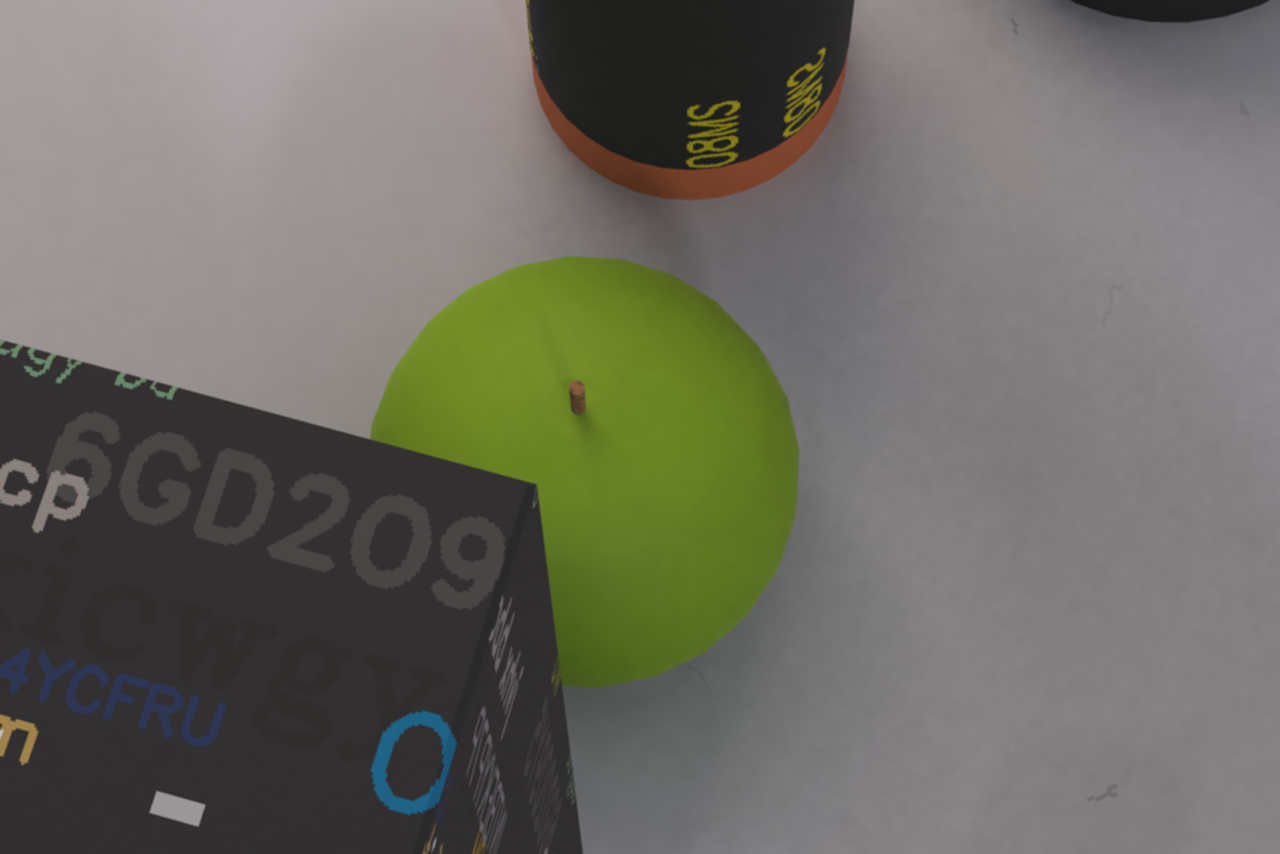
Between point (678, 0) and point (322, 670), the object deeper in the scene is point (678, 0).
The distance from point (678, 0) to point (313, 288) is 11 cm.
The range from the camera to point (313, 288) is 63 cm.
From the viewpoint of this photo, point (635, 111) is 60 cm away.
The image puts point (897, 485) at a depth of 62 cm.
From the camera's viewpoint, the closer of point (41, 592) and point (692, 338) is point (41, 592).
